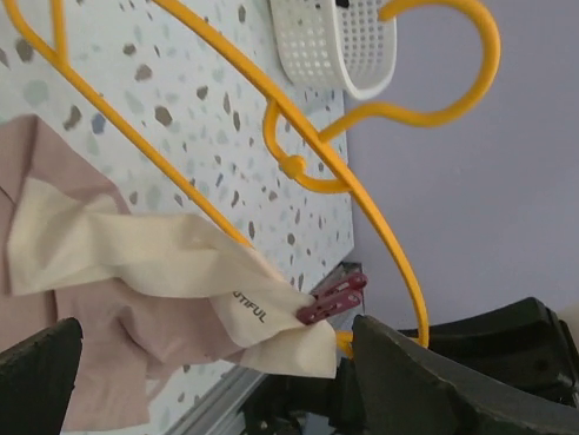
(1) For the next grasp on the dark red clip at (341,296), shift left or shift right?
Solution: Right.
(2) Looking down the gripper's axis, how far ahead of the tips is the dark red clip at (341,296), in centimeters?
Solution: Approx. 8.6 cm.
